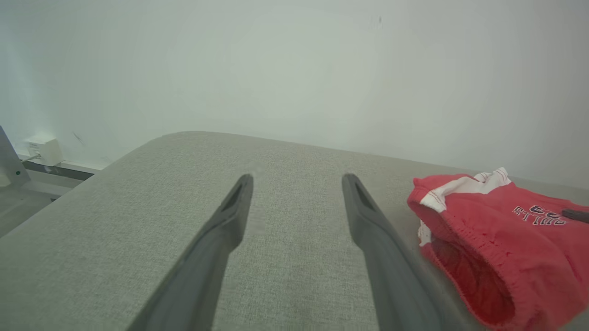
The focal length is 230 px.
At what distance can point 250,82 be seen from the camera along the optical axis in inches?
21.72

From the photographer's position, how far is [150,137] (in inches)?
25.97

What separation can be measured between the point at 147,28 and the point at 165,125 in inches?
9.56

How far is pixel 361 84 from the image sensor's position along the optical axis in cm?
52.6

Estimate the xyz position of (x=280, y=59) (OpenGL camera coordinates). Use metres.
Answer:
(-0.035, 0.273, -0.519)

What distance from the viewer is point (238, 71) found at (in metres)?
0.542

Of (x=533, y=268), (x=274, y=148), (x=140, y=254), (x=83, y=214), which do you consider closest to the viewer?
(x=533, y=268)

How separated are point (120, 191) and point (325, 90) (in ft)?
1.499

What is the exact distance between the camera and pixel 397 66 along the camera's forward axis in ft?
1.639

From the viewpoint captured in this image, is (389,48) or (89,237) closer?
(89,237)

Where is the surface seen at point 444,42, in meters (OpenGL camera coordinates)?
(0.320, 0.288, -0.465)

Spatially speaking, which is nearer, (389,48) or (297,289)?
(297,289)

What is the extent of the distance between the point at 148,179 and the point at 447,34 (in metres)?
0.627

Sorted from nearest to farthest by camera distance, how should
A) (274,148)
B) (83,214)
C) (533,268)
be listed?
(533,268)
(83,214)
(274,148)

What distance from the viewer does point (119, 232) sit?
0.222m

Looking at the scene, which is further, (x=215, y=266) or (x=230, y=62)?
(x=230, y=62)

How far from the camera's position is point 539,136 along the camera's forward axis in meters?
0.530

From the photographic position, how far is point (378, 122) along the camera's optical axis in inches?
22.20

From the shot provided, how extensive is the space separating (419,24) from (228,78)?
444mm

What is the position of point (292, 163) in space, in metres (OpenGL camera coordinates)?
(-0.005, 0.019, -0.356)

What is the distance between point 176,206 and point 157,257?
0.070 meters

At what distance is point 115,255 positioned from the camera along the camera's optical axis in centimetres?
20.0

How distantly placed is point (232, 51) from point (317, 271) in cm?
52.6
